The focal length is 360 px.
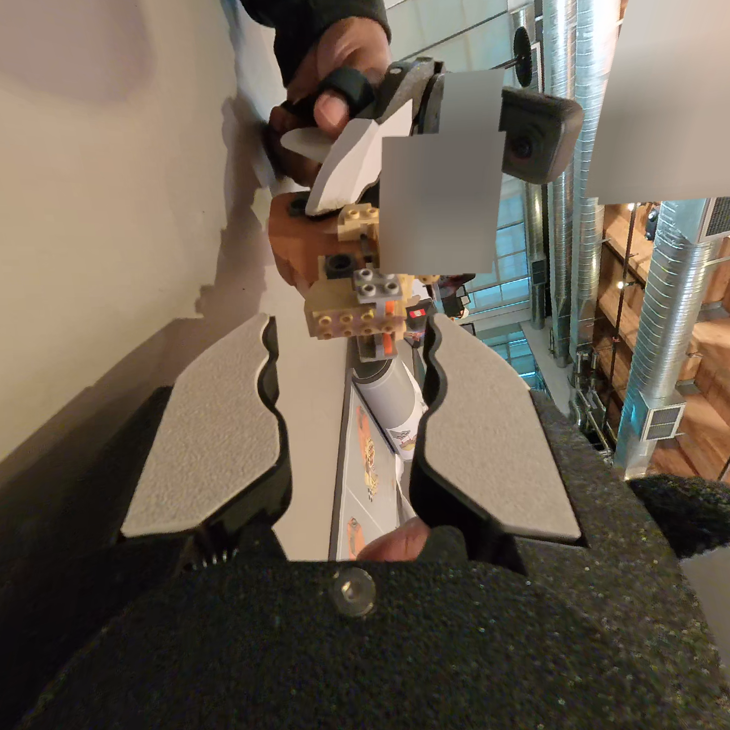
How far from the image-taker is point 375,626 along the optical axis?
49mm

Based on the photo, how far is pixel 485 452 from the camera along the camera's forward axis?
77 mm

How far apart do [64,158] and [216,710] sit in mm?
138

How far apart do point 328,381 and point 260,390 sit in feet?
0.582

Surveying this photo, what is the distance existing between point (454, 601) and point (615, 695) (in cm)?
1.9

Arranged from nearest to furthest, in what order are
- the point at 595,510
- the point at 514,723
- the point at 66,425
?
1. the point at 514,723
2. the point at 595,510
3. the point at 66,425

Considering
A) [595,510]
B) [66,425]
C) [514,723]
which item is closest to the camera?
[514,723]

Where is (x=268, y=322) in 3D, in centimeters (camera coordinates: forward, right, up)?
(11.6, -3.2, 1.4)

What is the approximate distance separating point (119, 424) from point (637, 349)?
4734 mm

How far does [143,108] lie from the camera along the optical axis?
0.451 feet

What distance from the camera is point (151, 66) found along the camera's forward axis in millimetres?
147

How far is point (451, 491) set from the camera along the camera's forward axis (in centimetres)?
7.0

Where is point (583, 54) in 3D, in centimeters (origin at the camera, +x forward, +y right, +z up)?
(370.0, 229.5, 327.4)

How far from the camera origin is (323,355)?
0.266 metres

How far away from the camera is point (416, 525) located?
0.612 feet

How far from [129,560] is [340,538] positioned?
0.584 ft

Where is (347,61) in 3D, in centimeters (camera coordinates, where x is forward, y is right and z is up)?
(20.3, -1.1, 18.0)

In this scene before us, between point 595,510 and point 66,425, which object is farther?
point 66,425

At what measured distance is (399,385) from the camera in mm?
317

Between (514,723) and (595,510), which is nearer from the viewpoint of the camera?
(514,723)

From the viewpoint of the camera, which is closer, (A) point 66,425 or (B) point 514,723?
(B) point 514,723

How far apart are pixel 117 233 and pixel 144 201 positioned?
0.072 feet

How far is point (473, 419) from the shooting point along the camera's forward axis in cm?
8.5
